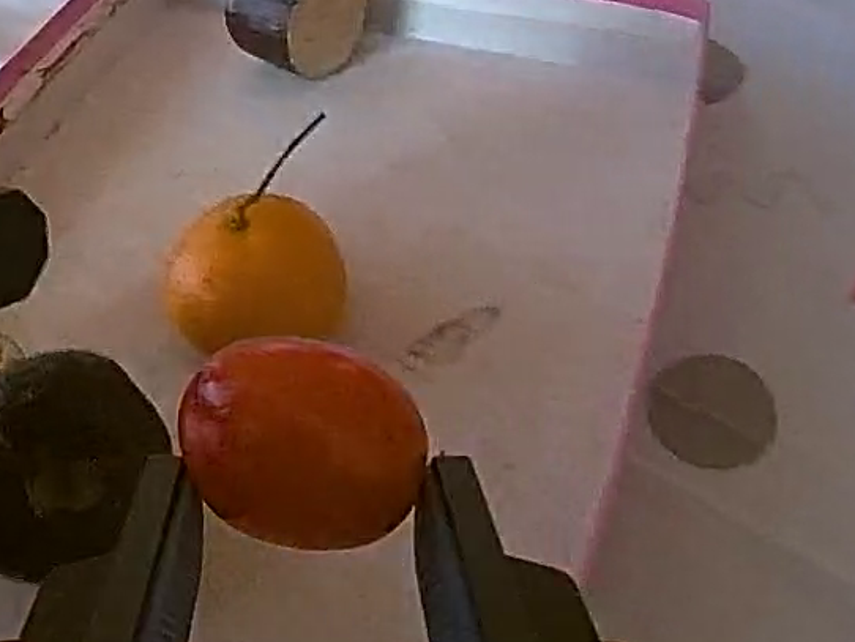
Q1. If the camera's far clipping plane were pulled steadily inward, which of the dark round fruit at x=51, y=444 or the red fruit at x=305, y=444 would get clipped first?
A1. the dark round fruit

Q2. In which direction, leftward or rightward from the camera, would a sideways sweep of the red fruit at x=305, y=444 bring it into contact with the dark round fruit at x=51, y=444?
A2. leftward

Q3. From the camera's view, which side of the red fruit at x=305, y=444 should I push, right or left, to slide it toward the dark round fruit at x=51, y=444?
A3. right

